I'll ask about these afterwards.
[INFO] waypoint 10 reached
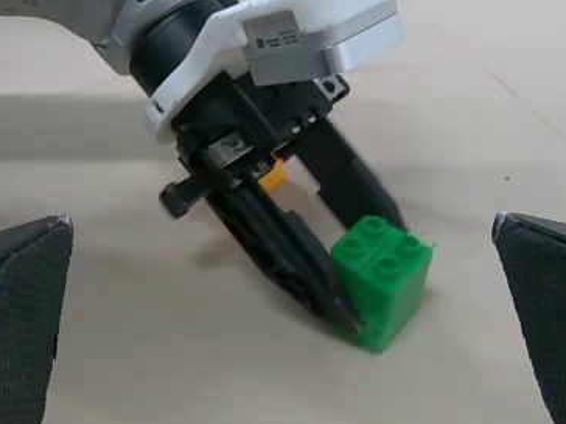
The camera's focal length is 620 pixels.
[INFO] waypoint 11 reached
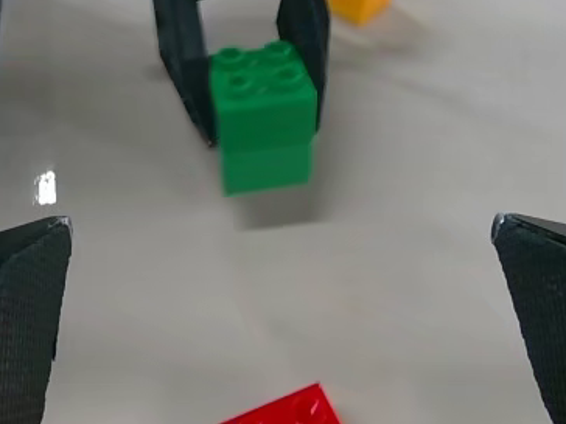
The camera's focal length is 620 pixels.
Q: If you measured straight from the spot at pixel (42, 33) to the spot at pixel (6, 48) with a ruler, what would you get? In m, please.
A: Approximately 0.020 m.
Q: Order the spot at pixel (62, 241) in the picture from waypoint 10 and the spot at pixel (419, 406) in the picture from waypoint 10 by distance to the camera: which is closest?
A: The spot at pixel (62, 241) in the picture from waypoint 10.
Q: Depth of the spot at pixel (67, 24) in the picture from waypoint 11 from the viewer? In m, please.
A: Approximately 0.304 m.
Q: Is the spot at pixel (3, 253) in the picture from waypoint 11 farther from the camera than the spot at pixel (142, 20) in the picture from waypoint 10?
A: No.
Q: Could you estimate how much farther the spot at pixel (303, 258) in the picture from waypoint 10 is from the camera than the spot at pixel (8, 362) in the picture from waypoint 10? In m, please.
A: Approximately 0.159 m.
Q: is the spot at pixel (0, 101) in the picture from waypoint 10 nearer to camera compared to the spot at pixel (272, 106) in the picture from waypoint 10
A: No.
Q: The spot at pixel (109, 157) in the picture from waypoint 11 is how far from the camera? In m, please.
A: Approximately 0.247 m.
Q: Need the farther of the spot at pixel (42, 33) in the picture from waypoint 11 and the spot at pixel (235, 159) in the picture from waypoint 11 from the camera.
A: The spot at pixel (42, 33) in the picture from waypoint 11.
